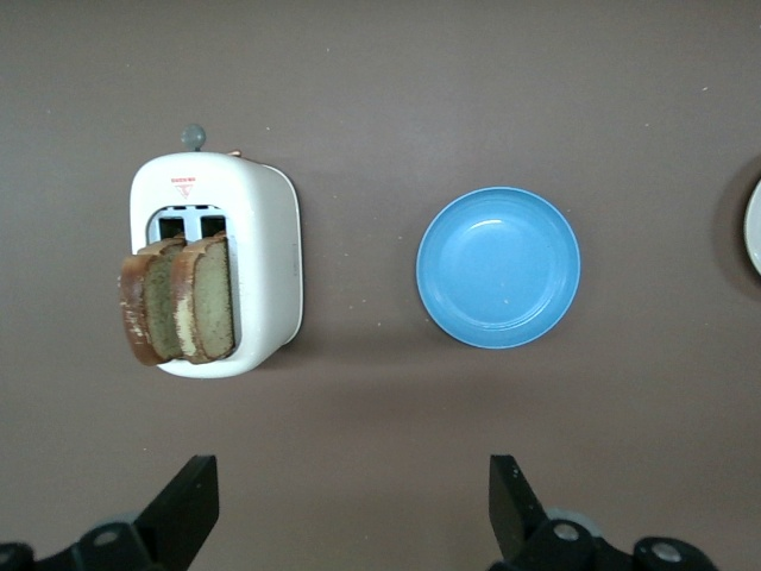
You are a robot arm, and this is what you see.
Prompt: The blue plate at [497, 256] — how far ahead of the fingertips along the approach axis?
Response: about 418 millimeters

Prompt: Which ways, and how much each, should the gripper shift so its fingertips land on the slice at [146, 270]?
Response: left 187 millimeters, up 60 millimeters and forward 221 millimeters

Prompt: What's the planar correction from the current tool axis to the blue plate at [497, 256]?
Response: right 151 millimeters and up 69 millimeters

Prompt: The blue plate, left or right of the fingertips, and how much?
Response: right 151 millimeters

